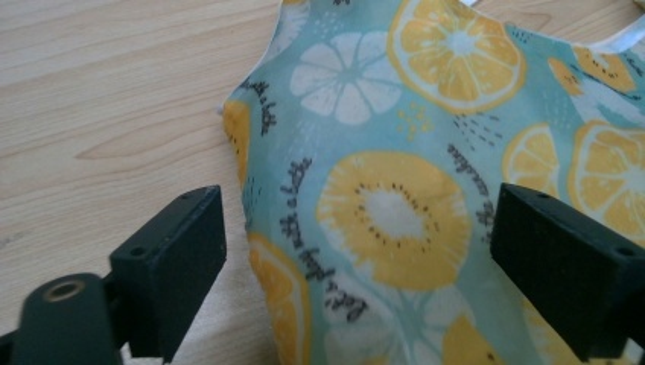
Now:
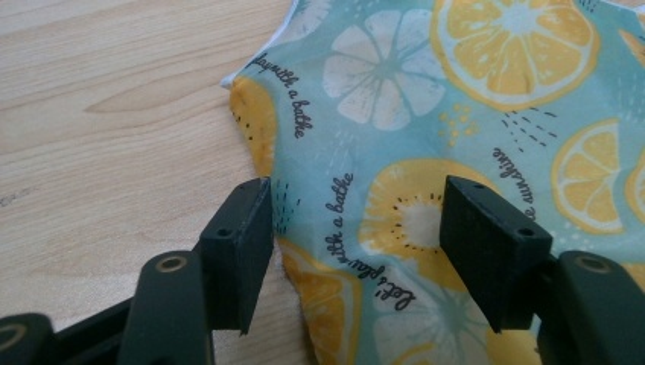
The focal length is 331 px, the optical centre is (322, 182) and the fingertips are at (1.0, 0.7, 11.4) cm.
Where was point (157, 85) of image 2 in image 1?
[143, 133]
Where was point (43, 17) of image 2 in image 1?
[37, 70]
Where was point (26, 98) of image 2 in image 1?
[20, 146]
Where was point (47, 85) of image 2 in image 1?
[40, 134]
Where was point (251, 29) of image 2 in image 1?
[230, 78]
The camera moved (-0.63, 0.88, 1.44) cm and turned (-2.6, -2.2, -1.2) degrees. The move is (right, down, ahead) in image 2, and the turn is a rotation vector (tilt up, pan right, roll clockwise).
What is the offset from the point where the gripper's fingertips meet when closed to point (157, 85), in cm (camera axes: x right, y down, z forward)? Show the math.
In image 1: (143, 133)
Lens distortion: small
Without the rotation = (143, 133) rotated by (2.6, 2.2, 1.2) degrees = (159, 115)
Disparity in y = 115 − 85 = 30 px
Pixels from centre = 115 − 182 = -67 px
Depth = (focal length × move down − pixels from centre × move ahead) / disparity = (331 × 0.88 − (-67) × 1.44) / 30 = (291.28 − (-96.48)) / 30 = 387.76 / 30 = 12.9 cm
Right of the camera = (x − centre x) × depth / focal length = (157 − 322) × 12.9 / 331 = -6.4 cm
Down from the camera = (y − centre y) × depth / focal length = (85 − 182) × 12.9 / 331 = -3.8 cm
Offset = (right, down, depth) − fingertips = (-6.4, -3.8, 12.9) − (1.0, 0.7, 11.4) = (-7.4, -4.5, 1.5) cm
Would closing now pinch that exact spot? no
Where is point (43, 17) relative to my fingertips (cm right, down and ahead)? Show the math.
In image 1: (37, 70)
Lens distortion: small
Without the rotation = (37, 70) rotated by (2.6, 2.2, 1.2) degrees = (56, 51)
Disparity in y = 51 − 17 = 34 px
Pixels from centre = 51 − 182 = -131 px
Depth = (focal length × move down − pixels from centre × move ahead) / disparity = (331 × 0.88 − (-131) × 1.44) / 34 = (291.28 − (-188.64)) / 34 = 479.92 / 34 = 14.1 cm
Right of the camera = (x − centre x) × depth / focal length = (43 − 322) × 14.1 / 331 = -11.9 cm
Down from the camera = (y − centre y) × depth / focal length = (17 − 182) × 14.1 / 331 = -7.0 cm
Offset = (right, down, depth) − fingertips = (-11.9, -7.0, 14.1) − (1.0, 0.7, 11.4) = (-12.9, -7.7, 2.7) cm
Would closing now pinch that exact spot? no
